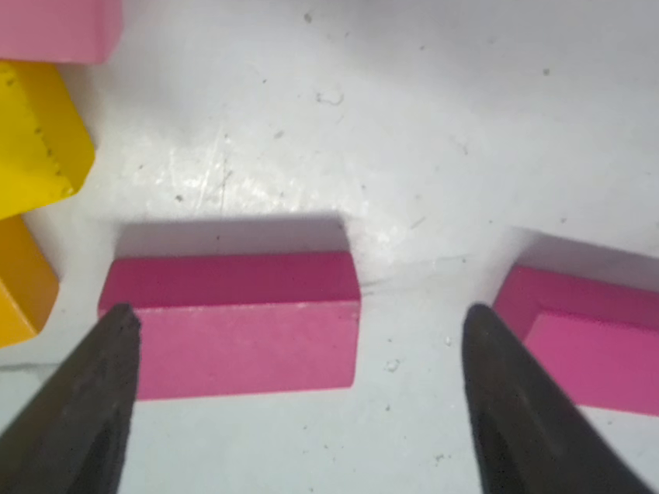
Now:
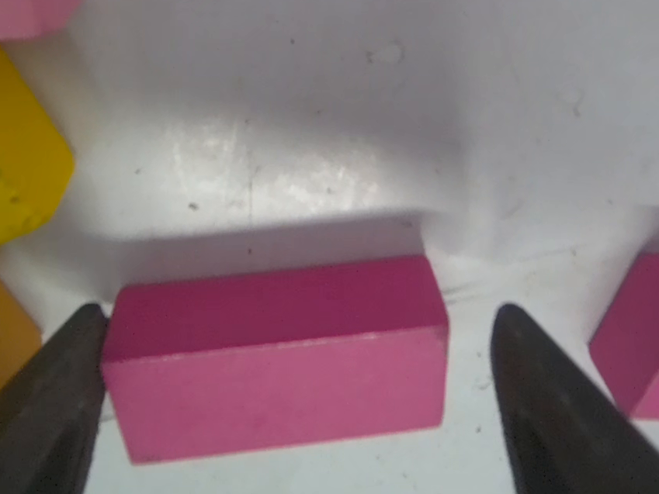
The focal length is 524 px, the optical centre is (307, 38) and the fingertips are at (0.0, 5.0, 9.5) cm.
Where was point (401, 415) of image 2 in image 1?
[321, 375]
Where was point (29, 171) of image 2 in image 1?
[69, 154]
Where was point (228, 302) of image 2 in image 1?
[199, 274]
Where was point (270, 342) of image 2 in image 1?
[229, 303]
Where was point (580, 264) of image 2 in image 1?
[469, 270]
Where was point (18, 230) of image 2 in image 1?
[56, 196]
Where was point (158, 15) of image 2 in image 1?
[170, 55]
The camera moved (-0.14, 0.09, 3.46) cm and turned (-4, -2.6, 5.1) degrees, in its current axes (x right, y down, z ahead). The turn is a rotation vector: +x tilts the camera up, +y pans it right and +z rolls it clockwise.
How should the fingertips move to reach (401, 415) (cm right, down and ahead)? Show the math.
In image 1: (321, 375)
Lens distortion: small
Without the rotation = (321, 375) rotated by (4, 2.6, -5.1) degrees = (371, 323)
Disparity in y = 323 - 415 = -92 px
Pixels from centre = 323 - 38 = 285 px
Depth = (focal length × move down - pixels from centre × move ahead) / disparity = (524 × 0.09 - 285 × 3.46) / (-92) = (47.16 - 986.1) / (-92) = -938.94 / (-92) = 10.2 cm
Right of the camera ≈ 1.9 cm
Down from the camera ≈ 6.9 cm
Offset = (right, down, depth) - fingertips = (1.9, 6.9, 10.2) - (0.0, 5.0, 9.5) = (1.9, 1.9, 0.7) cm
Between the fingers? no
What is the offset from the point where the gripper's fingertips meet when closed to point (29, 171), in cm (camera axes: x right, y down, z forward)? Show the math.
In image 1: (69, 154)
Lens distortion: small
Without the rotation = (69, 154) rotated by (4, 2.6, -5.1) degrees = (109, 133)
Disparity in x = 109 - 29 = 80 px
Pixels from centre = 109 - 307 = -198 px
Depth = (focal length × move right - pixels from centre × move ahead) / disparity = (524 × (-0.14) - (-198) × 3.46) / 80 = (-73.36 - (-685.08)) / 80 = 611.72 / 80 = 7.6 cm
Right of the camera = (x - centre x) × depth / focal length = (29 - 307) × 7.6 / 524 = -4.0 cm
Down from the camera = (y - centre y) × depth / focal length = (171 - 38) × 7.6 / 524 = 1.9 cm
Offset = (right, down, depth) - fingertips = (-4.0, 1.9, 7.6) - (0.0, 5.0, 9.5) = (-4.0, -3.1, -1.9) cm
Between the fingers? no
